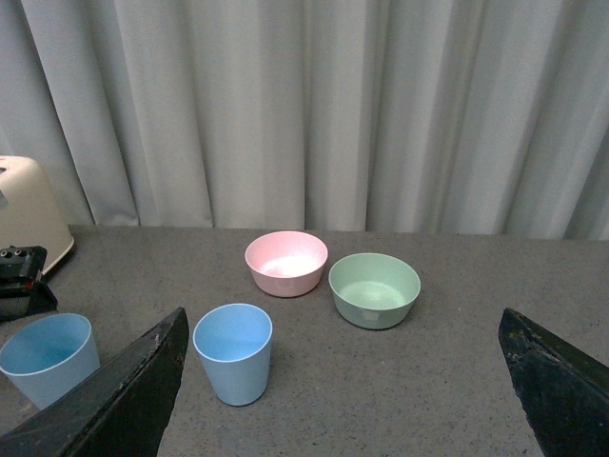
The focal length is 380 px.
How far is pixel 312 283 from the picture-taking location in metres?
0.530

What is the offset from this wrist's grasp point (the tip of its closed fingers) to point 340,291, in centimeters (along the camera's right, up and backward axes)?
(4.1, -5.9, -42.6)

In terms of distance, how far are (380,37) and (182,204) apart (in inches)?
16.82

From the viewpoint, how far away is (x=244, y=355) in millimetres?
425

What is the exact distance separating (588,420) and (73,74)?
67.2 centimetres

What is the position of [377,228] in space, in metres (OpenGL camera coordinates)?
(0.138, 0.010, -0.728)

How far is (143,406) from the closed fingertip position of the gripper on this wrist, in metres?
0.049

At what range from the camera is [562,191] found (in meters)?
0.645

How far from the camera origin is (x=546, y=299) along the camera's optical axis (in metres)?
0.533

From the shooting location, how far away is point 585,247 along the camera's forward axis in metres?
0.655

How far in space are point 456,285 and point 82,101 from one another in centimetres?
62.6

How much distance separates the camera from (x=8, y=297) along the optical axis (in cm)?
32.7

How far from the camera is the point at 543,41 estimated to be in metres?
0.527

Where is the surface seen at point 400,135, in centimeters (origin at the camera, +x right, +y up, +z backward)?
(16.0, 16.4, -63.6)

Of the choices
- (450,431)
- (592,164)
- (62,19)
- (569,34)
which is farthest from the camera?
(592,164)

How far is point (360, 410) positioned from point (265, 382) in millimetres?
101

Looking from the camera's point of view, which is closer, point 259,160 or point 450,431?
point 450,431

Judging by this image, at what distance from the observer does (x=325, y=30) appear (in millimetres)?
545

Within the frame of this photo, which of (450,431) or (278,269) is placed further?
(278,269)

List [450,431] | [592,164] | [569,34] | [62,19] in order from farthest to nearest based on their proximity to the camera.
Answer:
1. [592,164]
2. [569,34]
3. [62,19]
4. [450,431]

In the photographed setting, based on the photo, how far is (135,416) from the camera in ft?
0.244

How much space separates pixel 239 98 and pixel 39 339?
0.410 meters

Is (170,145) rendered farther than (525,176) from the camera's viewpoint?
No

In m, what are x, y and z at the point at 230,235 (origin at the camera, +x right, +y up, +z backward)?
(-0.134, -0.005, -0.685)

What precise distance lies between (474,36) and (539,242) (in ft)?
1.202

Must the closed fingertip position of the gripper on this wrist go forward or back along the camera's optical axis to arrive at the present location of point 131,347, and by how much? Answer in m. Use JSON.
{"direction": "back", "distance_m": 0.020}

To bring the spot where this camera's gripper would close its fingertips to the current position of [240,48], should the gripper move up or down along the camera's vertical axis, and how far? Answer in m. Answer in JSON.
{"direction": "up", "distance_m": 0.288}
